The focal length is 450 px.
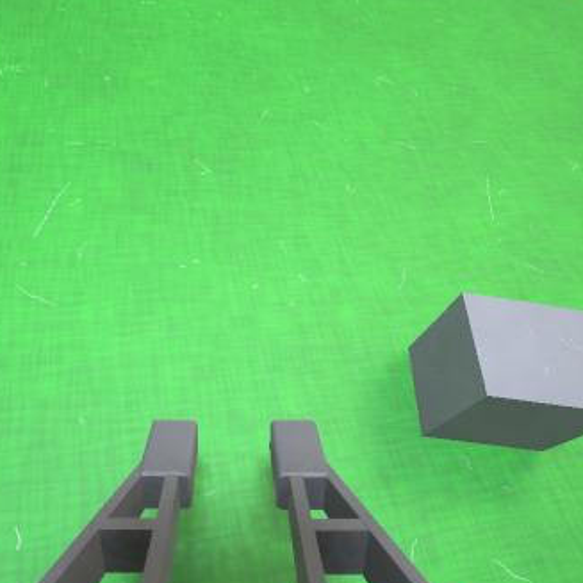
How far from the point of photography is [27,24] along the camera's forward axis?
0.240 meters

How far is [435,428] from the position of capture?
5.92 inches

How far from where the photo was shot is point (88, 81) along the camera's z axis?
0.223 metres

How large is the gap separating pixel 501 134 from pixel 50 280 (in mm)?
252

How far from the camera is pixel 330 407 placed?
15.4cm

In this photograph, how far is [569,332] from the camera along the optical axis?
149 millimetres

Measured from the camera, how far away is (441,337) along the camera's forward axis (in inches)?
6.12

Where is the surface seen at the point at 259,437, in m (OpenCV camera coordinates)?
(-0.011, 0.047, 0.142)

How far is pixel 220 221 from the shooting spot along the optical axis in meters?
0.190

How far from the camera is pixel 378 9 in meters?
0.340

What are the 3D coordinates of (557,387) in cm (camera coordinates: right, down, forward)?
(7.2, 2.7, 13.6)

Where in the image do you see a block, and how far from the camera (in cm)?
(514,375), 13.5 cm
